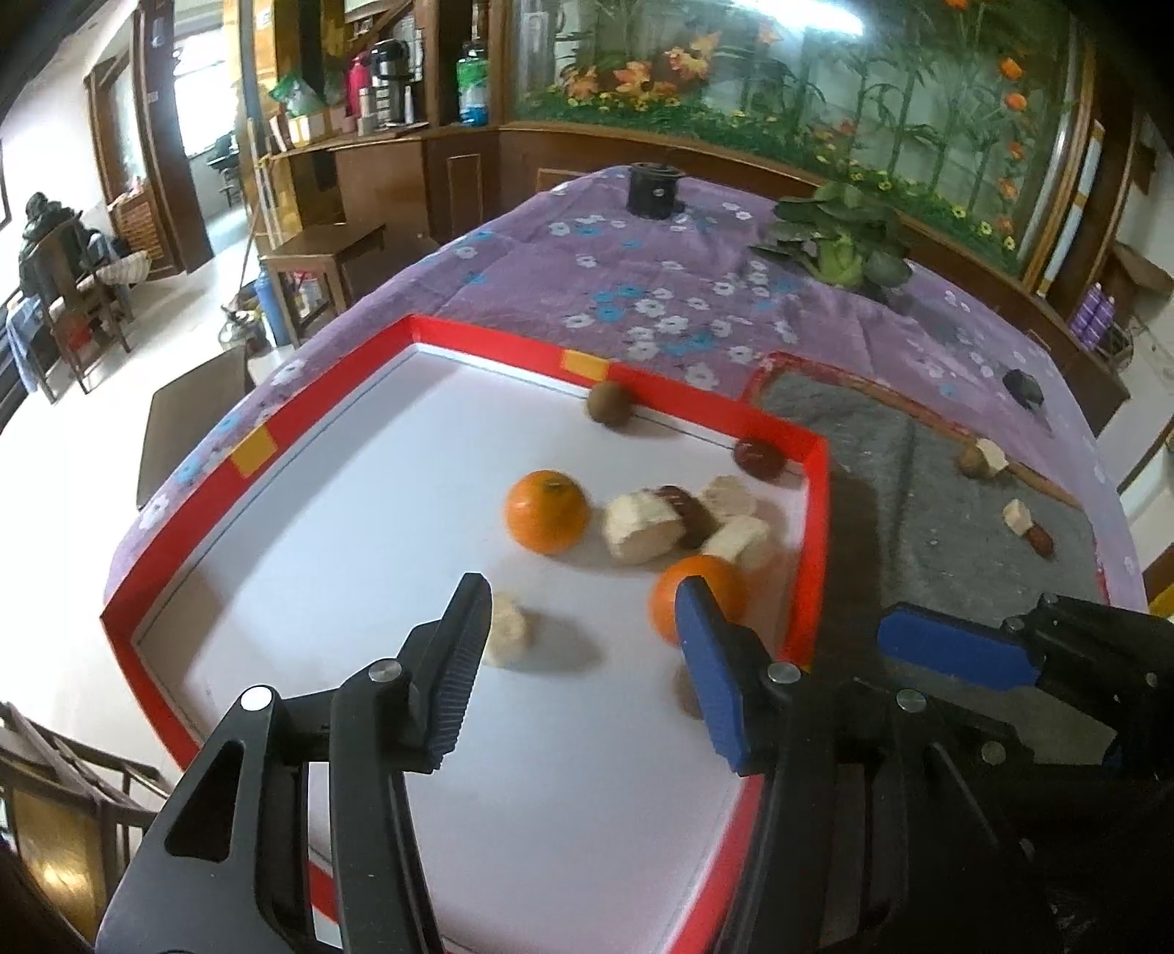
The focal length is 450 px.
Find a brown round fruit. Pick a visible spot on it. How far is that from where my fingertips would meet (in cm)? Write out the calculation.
Where the fingertips would meet: pixel (580, 597), depth ≈ 13.1 cm
Brown round fruit: pixel (609, 403), depth ≈ 22.3 cm
Forward = object depth − fingertip depth = 22.3 − 13.1 = 9.2 cm
Right of the fingertips ≈ 1.4 cm
Down from the fingertips ≈ -7.3 cm
Distance = √(forward² + right² + down²) = √(9.2² + 1.4² + (-7.3)²) = 11.8 cm
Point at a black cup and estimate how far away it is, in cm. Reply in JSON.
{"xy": [653, 187], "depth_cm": 44.0}
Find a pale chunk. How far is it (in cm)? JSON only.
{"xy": [506, 638], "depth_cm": 13.8}
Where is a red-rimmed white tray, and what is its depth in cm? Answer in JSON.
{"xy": [690, 411], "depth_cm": 22.9}
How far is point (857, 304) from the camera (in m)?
0.36
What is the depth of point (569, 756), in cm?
12.9
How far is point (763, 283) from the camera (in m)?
0.38
